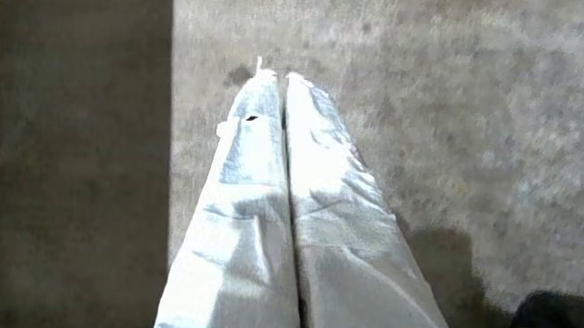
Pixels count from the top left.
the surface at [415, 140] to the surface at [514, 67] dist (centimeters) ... 12.8
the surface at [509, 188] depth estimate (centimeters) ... 63.5
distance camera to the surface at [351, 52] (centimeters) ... 61.0
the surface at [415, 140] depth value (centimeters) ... 62.1
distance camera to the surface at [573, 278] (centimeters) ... 64.6
